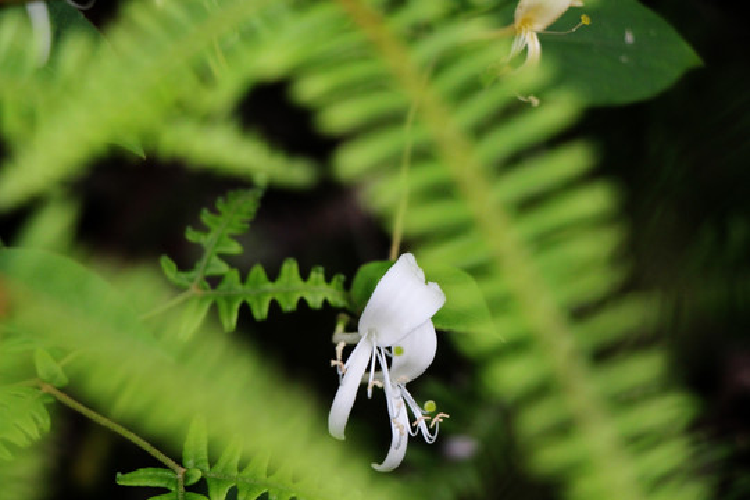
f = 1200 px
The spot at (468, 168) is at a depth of 0.154 metres.
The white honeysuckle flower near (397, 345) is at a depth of 0.232 metres.
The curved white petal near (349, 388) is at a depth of 0.236 metres.
